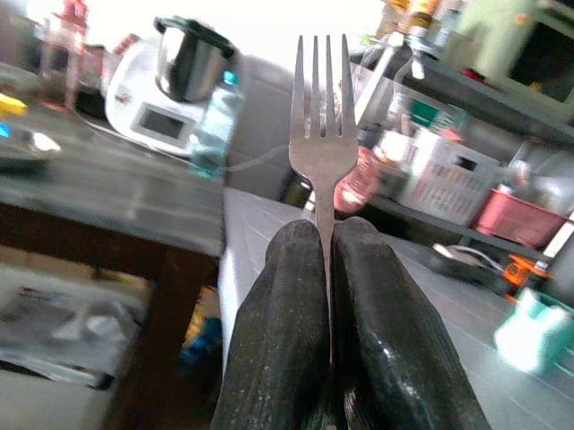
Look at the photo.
Question: What's the spatial distance between the surface at column 230, row 204 and the silver fork at column 323, row 148? (in cm)
Answer: 60.0 centimetres

Question: Find the distance between the surface at column 205, row 144 and the camera. (in cm)
Answer: 78.9 centimetres

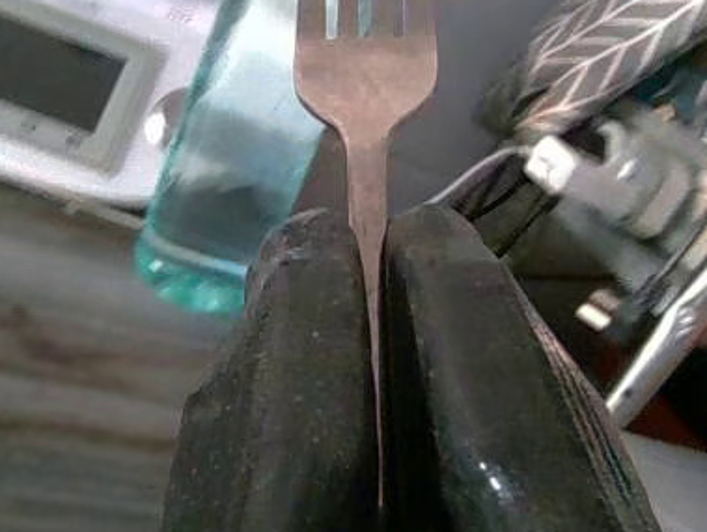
Question: What's the spatial distance between the surface at column 586, row 73 and the fork at column 355, row 32? (in cm)
Answer: 46.1 centimetres

Question: Find the distance between the surface at column 612, row 36 and the camera. (in cm)
Answer: 53.3 centimetres

